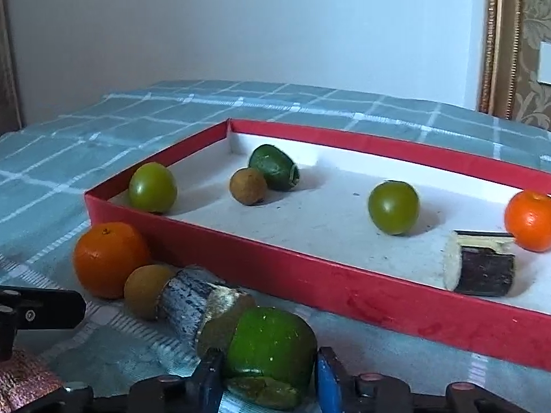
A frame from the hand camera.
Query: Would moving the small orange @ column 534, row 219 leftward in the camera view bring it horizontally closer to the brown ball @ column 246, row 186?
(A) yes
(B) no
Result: (A)
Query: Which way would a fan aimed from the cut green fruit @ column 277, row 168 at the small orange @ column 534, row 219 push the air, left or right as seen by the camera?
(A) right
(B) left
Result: (A)
